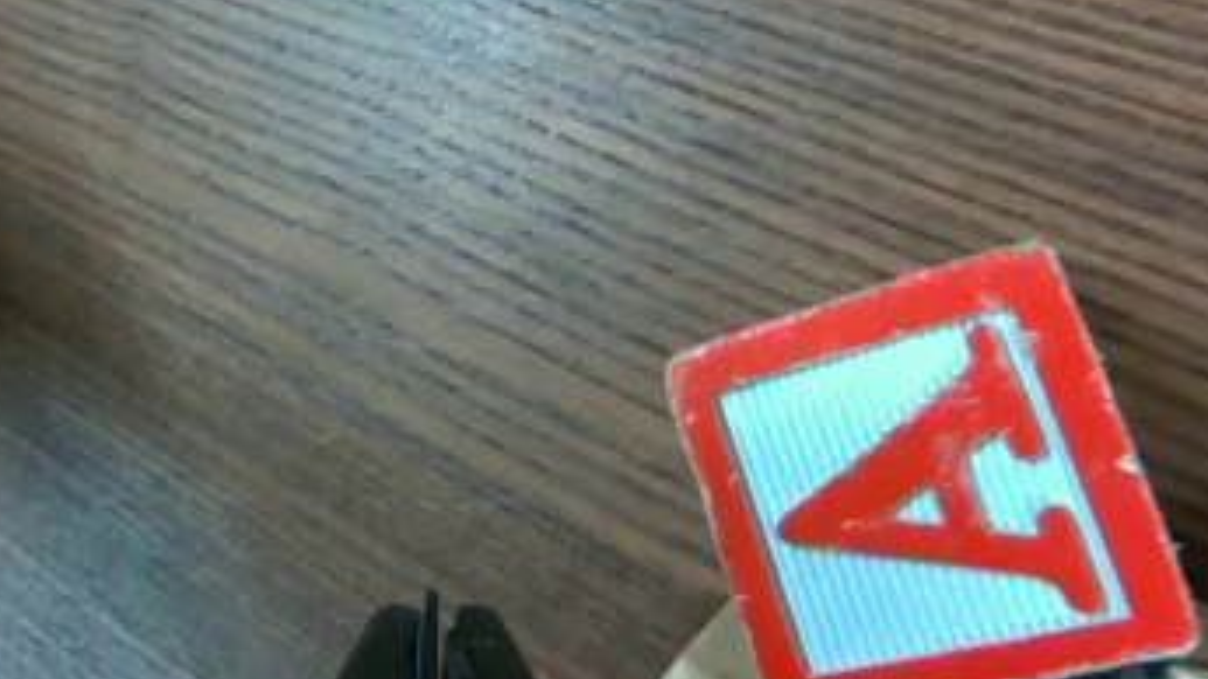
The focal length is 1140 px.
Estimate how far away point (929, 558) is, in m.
0.08
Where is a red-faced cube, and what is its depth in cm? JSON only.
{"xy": [950, 565], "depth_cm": 8.1}
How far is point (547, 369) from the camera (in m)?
0.13
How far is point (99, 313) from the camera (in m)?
0.16
